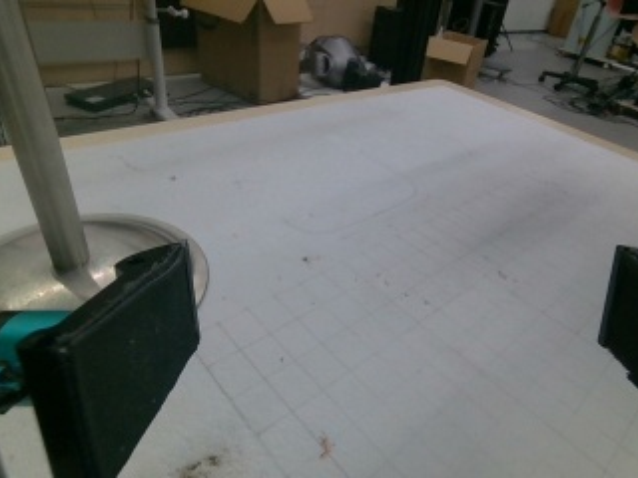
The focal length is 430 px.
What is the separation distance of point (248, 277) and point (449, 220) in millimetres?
185

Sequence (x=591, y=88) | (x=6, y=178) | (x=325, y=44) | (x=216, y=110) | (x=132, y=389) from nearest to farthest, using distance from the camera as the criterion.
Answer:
(x=132, y=389), (x=6, y=178), (x=216, y=110), (x=325, y=44), (x=591, y=88)

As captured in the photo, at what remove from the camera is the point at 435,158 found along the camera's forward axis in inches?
18.79

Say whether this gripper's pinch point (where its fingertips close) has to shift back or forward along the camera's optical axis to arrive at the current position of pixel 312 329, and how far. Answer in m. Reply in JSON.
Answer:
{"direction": "forward", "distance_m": 0.146}

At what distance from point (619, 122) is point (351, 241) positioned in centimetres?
328.7

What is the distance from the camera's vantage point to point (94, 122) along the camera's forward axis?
1.900 m

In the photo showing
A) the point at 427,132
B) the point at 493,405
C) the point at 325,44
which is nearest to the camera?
the point at 493,405

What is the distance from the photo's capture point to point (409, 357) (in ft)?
0.807

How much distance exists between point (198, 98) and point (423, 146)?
1.964m

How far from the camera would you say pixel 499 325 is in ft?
0.892

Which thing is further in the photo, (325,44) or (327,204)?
(325,44)

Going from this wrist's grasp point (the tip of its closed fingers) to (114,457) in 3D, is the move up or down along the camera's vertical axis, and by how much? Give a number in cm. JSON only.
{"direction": "down", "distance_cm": 2.4}

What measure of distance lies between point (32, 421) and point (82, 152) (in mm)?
277

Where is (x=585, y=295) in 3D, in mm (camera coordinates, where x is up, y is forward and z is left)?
(-42, 304, -198)

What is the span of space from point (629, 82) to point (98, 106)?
3509mm

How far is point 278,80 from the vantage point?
2.231 meters

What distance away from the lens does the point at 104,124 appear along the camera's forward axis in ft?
6.226

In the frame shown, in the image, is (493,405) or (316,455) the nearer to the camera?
(316,455)

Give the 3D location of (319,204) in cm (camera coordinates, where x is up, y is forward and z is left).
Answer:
(3.0, 37.3, -0.2)

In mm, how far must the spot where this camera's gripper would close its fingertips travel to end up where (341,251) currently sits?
210

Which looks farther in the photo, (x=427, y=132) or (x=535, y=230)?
(x=427, y=132)

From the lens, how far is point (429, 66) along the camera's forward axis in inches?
99.96

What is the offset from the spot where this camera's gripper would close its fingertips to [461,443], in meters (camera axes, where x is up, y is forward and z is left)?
(-0.092, 0.093, -0.050)

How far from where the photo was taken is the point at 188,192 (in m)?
0.370

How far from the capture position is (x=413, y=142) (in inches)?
19.95

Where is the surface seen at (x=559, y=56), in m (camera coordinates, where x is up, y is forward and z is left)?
(1.807, 4.066, -2.375)

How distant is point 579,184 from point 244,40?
1.984m
